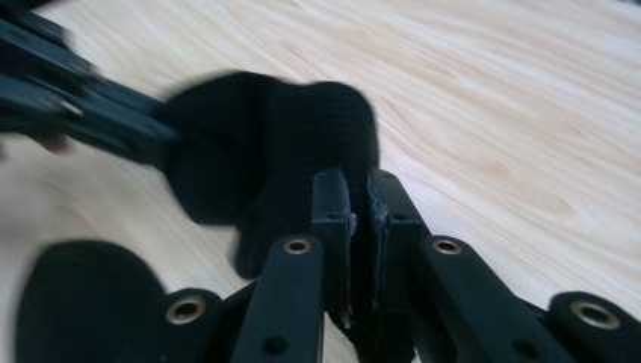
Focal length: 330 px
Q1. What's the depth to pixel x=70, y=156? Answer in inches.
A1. 9.8 inches.

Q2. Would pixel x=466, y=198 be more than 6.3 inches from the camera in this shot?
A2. Yes.

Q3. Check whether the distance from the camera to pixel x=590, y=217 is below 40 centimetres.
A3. Yes.

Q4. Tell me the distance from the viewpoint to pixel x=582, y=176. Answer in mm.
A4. 214 millimetres.

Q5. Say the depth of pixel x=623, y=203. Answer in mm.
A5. 202 millimetres.

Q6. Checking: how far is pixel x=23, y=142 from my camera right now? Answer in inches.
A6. 10.2 inches.

